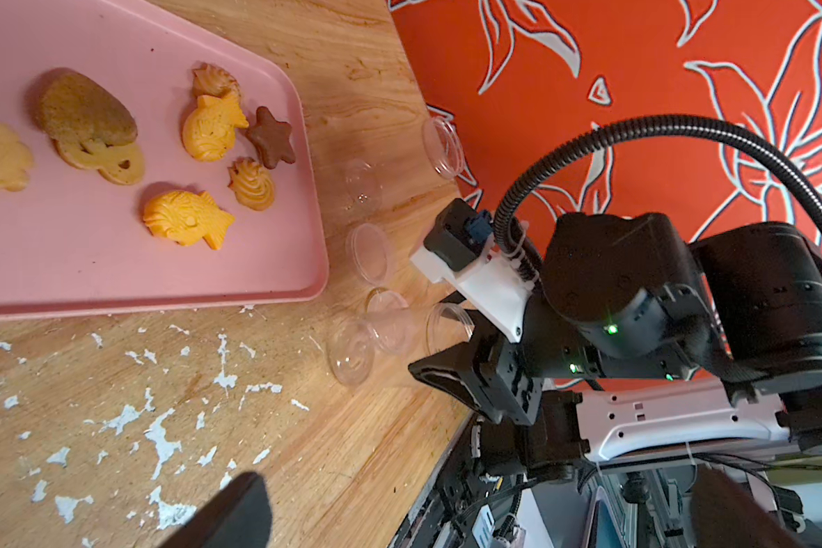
If the photo were rotated 90 degrees clockwise, which would be further left: the brown star or the orange fish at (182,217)?
the orange fish

Should a hand pushing the brown star toward the gripper rest on its right side, camera's view?
no

Scanning the camera image from right to left, does the brown star show up later than the gripper?
yes

Is the claim 'the orange fish is not on the right side of the photo' correct?
yes

